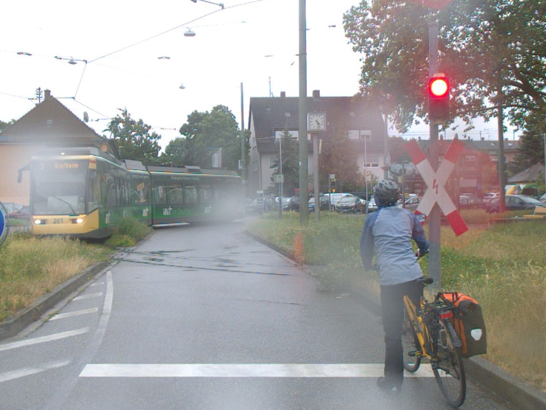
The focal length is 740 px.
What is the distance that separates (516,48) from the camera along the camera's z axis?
34759 millimetres

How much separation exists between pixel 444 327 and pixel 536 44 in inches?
1353

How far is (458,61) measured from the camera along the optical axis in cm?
3732

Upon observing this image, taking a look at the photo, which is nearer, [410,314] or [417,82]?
[410,314]

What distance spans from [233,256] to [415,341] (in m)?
13.6

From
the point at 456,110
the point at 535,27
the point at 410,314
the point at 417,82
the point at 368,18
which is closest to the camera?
the point at 410,314

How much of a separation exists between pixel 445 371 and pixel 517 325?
1.79m

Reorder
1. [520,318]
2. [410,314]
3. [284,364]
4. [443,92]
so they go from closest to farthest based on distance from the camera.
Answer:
[410,314], [284,364], [520,318], [443,92]

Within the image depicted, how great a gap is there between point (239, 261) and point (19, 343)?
10017mm

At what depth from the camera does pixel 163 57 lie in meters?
23.9

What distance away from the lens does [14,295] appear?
10305mm

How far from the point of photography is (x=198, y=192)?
44.3 meters

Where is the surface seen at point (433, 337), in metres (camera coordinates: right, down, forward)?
(1.25, 0.98, 5.89)

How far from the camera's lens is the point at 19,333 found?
831cm

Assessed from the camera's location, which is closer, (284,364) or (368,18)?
(284,364)

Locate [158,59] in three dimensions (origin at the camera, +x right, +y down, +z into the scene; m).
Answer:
(-3.70, -4.48, 23.81)

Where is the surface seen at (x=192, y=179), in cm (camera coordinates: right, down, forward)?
(-476, -143, 4372)

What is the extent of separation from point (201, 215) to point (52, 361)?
118 feet

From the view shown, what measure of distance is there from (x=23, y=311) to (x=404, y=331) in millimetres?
5047

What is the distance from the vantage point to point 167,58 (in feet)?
78.1

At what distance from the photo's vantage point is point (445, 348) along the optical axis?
605cm

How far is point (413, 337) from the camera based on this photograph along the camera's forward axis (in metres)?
6.52

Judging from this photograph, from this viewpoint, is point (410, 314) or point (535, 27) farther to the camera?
point (535, 27)
